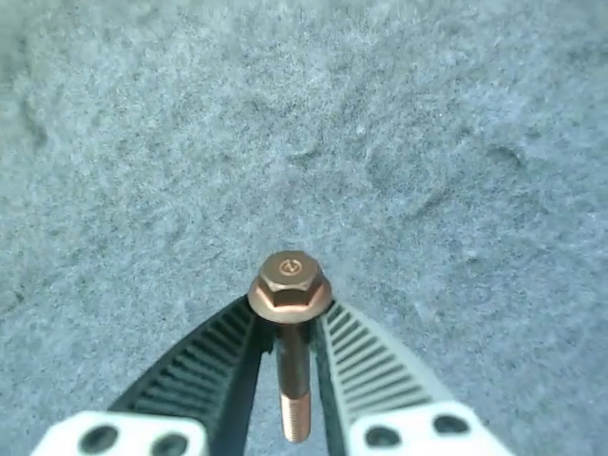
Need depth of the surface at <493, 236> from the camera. 20.4 cm
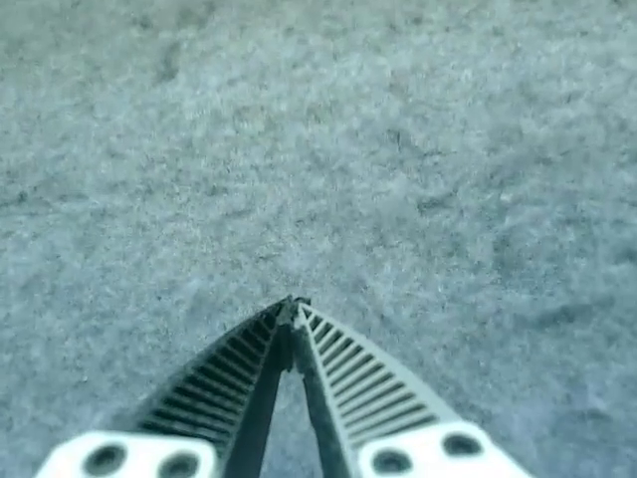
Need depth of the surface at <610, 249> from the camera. 17.0 cm
